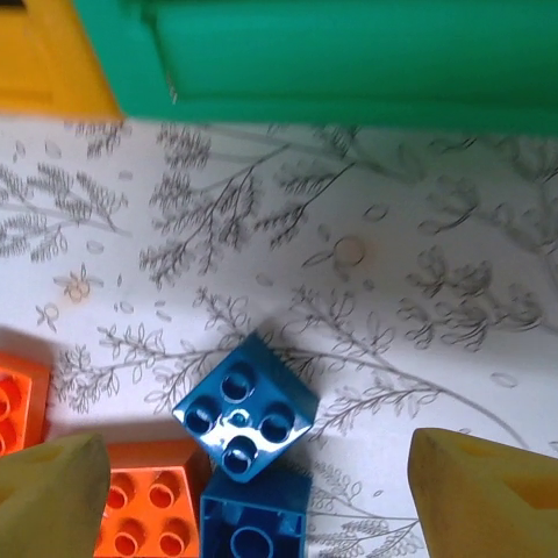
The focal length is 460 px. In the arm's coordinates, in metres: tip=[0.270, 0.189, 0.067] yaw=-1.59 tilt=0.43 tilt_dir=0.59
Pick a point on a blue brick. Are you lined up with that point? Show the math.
Blue brick: pixel (247, 420)
Spot straight below the gripper: (290, 391)
Gap right in the image ≈ -0.013 m
Gap up in the image ≈ -0.009 m
Image right, in the arm's axes = (cos(yaw), sin(yaw)) = (cos(-1.59), sin(-1.59)) = (-0.019, -1.000)
Image up, in the arm's axes = (-sin(yaw), cos(yaw)) = (1.000, -0.019)
Move = gap right × image right + gap up × image up = -0.013 × (-0.019, -1.000) + (-0.009) × (1.000, -0.019) = (-0.009, 0.013) m
New position = tip + move = (0.270, 0.189) + (-0.009, 0.013) = (0.261, 0.202) m
Distance to move = √((-0.009)² + 0.013²) = 0.016 m
Lined up (within 0.02 m)? 0.016 < 0.02, so yes
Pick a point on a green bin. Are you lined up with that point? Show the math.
Green bin: pixel (366, 52)
Spot straight below the gripper: (290, 391)
Gap right in the image ≈ 0.020 m
Gap up in the image ≈ 0.080 m
Image right, in the arm's axes = (cos(yaw), sin(yaw)) = (cos(-1.59), sin(-1.59)) = (-0.019, -1.000)
Image up, in the arm's axes = (-sin(yaw), cos(yaw)) = (1.000, -0.019)
Move = gap right × image right + gap up × image up = 0.020 × (-0.019, -1.000) + 0.080 × (1.000, -0.019) = (0.080, -0.022) m
New position = tip + move = (0.270, 0.189) + (0.080, -0.022) = (0.350, 0.167) m
Distance to move = √(0.080² + (-0.022)²) = 0.083 m
Lined up (within 0.02 m)? 0.083 ≥ 0.02, so no
